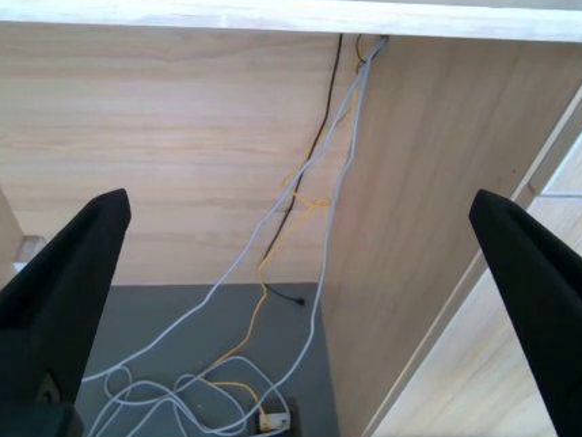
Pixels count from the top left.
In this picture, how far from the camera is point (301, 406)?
103 cm
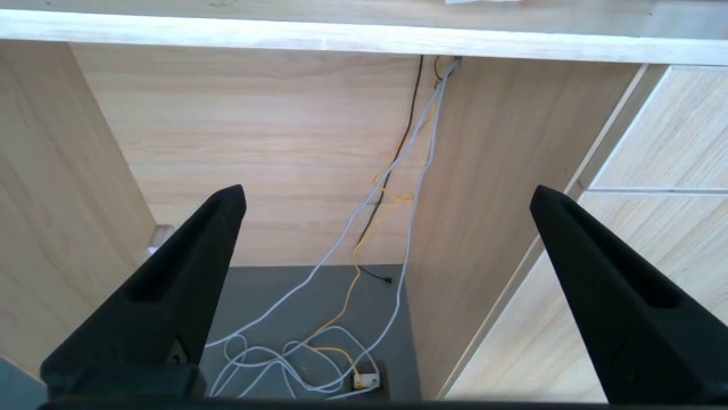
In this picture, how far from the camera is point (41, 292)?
64 cm
